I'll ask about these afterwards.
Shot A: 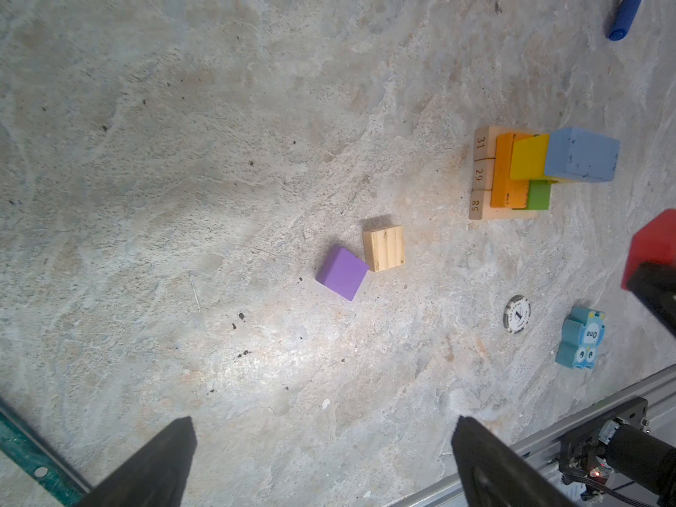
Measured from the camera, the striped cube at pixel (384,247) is 23 cm away.
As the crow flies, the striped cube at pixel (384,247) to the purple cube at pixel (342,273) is 4 cm.
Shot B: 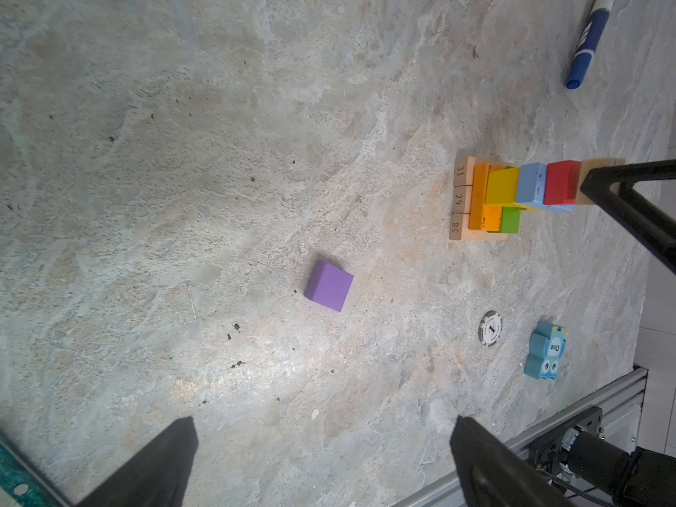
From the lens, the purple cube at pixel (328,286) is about 22 cm away.
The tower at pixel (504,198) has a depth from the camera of 26 cm.
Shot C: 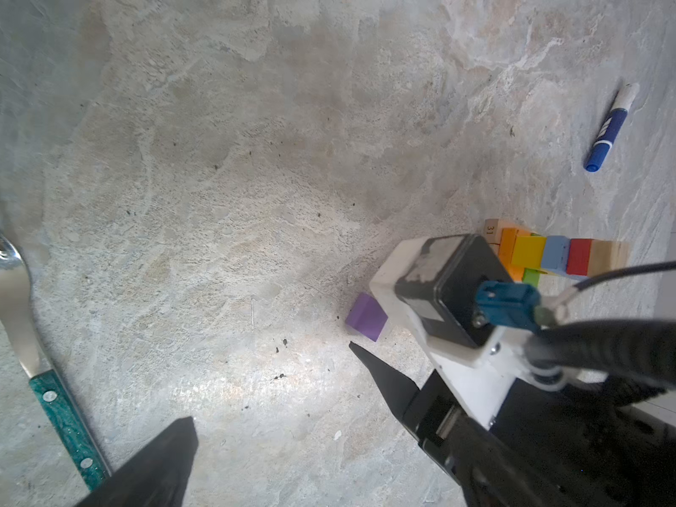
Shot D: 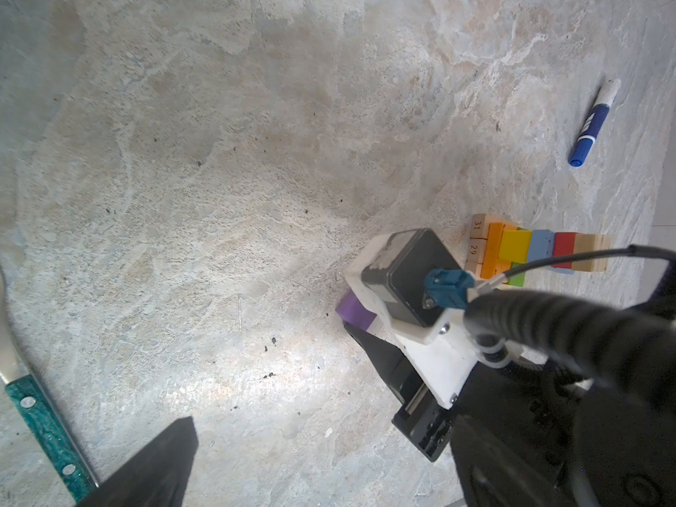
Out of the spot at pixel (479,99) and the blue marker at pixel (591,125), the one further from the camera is the blue marker at pixel (591,125).
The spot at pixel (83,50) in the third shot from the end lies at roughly 15 cm from the camera.
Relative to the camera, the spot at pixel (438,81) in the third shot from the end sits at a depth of 27 cm.
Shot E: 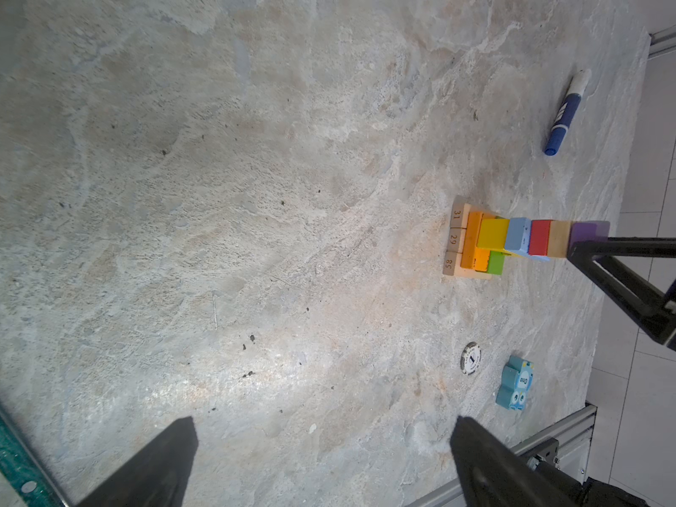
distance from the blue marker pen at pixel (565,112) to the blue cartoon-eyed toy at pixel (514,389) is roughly 37 cm
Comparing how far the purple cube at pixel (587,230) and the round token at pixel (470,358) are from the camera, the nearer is the purple cube.
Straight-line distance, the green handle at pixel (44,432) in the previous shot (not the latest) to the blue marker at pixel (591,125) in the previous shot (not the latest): 63 cm.
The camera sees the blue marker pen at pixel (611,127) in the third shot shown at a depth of 41 cm.
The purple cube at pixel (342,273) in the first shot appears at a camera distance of 21 cm.
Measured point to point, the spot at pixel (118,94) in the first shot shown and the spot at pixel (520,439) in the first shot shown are 51 cm apart.
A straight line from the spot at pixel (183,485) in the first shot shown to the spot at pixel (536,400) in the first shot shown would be 43 cm long.
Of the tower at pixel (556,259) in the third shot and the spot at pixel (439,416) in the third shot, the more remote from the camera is the tower at pixel (556,259) in the third shot.
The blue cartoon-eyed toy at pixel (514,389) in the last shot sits 41 cm from the camera.
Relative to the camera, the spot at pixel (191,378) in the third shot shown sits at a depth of 19 cm.
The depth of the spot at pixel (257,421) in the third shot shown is 22 cm.
